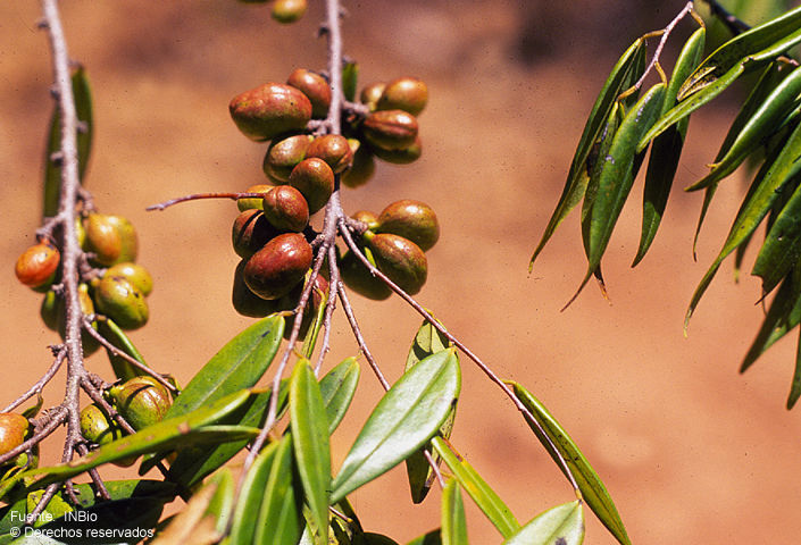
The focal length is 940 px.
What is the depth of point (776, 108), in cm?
16.8
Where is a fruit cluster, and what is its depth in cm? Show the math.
Pixel: (99, 278)
Edges: (16, 273), (151, 277)
Span in the image = sqrt((151 - 16)**2 + (277 - 273)**2) = 135 px
Real span ~ 3.2 cm
Depth = focal length * real span / span in the image = 940 * 3.2 / 135 = 22.3 cm
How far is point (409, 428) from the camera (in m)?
0.15
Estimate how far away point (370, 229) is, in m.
0.20
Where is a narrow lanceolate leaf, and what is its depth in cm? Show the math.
Pixel: (666, 148)
Edges: (636, 263), (698, 30)
Span in the image = sqrt((698 - 636)**2 + (263 - 30)**2) = 241 px
Real span ~ 4.6 cm
Depth = focal length * real span / span in the image = 940 * 4.6 / 241 = 17.9 cm
